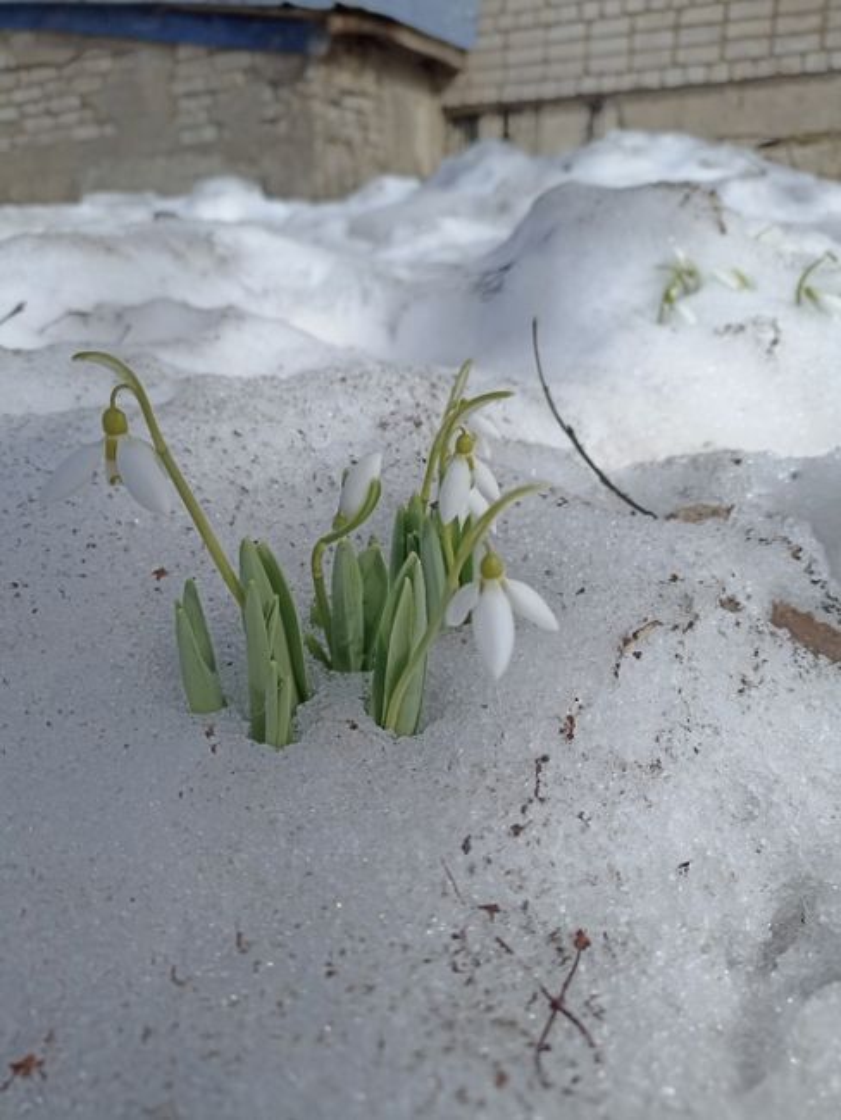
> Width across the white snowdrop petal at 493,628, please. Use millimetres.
I'd put it at 8 millimeters.
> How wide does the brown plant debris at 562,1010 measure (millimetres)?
Close to 14 millimeters.
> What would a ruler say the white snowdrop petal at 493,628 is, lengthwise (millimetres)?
It comes to about 21 millimeters.
